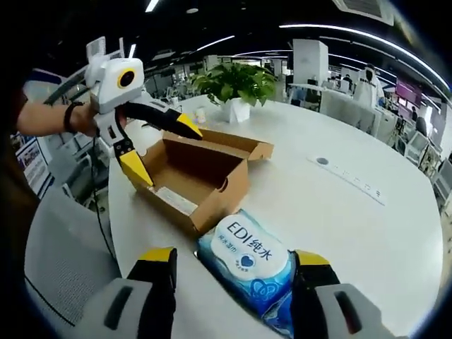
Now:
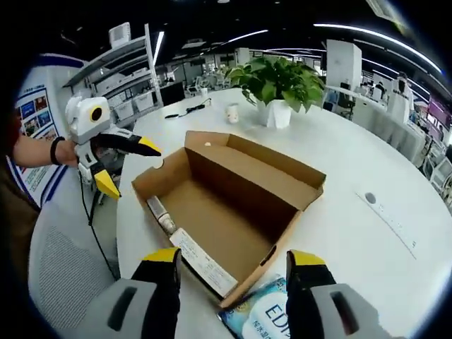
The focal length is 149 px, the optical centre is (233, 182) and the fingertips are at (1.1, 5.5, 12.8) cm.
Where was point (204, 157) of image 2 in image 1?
[178, 142]
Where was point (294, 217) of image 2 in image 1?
[241, 163]
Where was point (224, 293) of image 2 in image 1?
[189, 213]
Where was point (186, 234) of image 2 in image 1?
[167, 188]
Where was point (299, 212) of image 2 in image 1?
[244, 160]
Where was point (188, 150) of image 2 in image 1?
[165, 140]
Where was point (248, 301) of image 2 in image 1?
[214, 225]
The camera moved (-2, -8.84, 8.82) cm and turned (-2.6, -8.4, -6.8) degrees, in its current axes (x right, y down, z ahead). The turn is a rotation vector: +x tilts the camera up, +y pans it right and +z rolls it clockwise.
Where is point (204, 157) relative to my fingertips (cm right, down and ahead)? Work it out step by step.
In image 1: (178, 142)
Lens distortion: too large to triangulate
Estimated depth ≈ 29.9 cm
Right of the camera ≈ -5.9 cm
Down from the camera ≈ -5.2 cm
Offset = (right, down, depth) - fingertips = (-5.9, -5.2, 29.9) - (1.1, 5.5, 12.8) = (-7.0, -10.7, 17.1) cm
Is that point where the fingertips would close? no
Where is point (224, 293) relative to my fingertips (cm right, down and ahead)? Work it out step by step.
In image 1: (189, 213)
Lens distortion: too large to triangulate
Estimated depth ≈ 13.7 cm
Right of the camera ≈ -1.0 cm
Down from the camera ≈ 12.8 cm
Offset = (right, down, depth) - fingertips = (-1.0, 12.8, 13.7) - (1.1, 5.5, 12.8) = (-2.1, 7.3, 0.9) cm
Is that point where the fingertips would close? no
